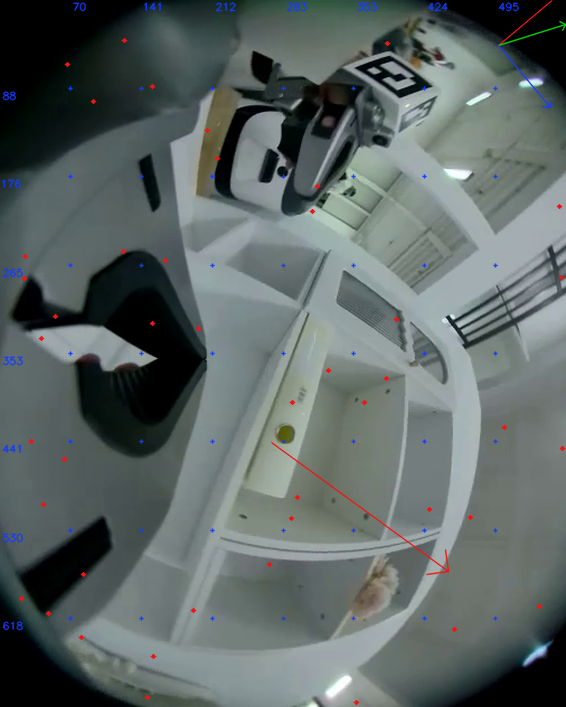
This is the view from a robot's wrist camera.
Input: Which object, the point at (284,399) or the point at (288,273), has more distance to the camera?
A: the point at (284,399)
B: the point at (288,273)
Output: B
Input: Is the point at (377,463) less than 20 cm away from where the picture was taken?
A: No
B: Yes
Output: A
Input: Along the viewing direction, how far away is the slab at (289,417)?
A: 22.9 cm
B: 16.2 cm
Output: A
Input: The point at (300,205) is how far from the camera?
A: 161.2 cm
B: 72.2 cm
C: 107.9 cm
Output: B
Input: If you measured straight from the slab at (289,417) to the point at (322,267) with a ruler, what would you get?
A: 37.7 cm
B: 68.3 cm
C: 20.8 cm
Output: A
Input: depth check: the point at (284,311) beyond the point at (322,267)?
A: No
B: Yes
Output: A
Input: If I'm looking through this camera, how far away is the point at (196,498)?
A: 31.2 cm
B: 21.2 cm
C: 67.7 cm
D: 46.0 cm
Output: A
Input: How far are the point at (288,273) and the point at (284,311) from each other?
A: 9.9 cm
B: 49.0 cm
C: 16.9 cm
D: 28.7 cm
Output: D
